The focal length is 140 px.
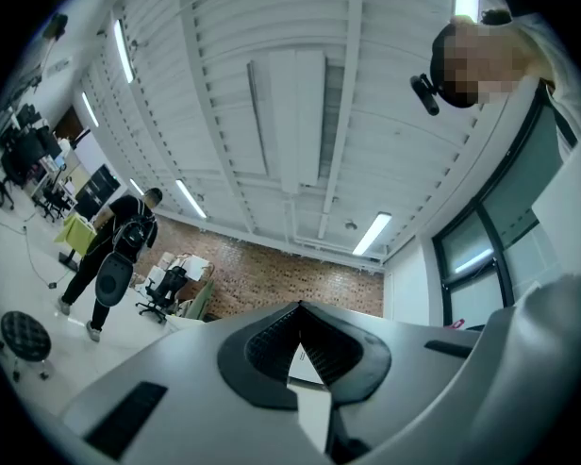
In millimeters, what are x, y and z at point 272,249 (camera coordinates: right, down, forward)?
(-447, 414, 3429)

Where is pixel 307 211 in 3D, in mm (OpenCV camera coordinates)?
(315, -376, 2536)

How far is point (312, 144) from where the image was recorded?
4.398 ft

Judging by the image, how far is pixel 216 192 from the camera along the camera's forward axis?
3060 millimetres

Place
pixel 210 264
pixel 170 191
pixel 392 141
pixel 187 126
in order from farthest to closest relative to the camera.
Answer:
pixel 170 191
pixel 210 264
pixel 187 126
pixel 392 141

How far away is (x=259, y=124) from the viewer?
134.0 cm

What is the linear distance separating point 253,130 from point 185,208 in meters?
4.11

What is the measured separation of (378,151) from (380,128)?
0.28 meters

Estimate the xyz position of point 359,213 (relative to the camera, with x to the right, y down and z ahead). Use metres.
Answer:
(1.199, -0.327, 2.297)

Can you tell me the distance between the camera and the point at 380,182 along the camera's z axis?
5.616 feet

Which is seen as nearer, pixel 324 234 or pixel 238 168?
pixel 238 168

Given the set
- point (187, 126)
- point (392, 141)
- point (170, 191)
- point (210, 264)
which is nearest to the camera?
point (392, 141)

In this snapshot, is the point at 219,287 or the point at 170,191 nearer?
the point at 219,287

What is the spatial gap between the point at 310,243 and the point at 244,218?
5.345 ft

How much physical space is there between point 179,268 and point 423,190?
13.965ft

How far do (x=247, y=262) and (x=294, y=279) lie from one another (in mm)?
1171

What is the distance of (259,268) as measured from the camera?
124.31 inches

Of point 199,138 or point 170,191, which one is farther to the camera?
point 170,191

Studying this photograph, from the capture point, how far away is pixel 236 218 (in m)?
3.71

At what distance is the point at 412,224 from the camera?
6.477ft

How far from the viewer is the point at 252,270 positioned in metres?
3.14

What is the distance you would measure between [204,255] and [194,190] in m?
1.71

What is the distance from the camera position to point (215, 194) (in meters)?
3.14
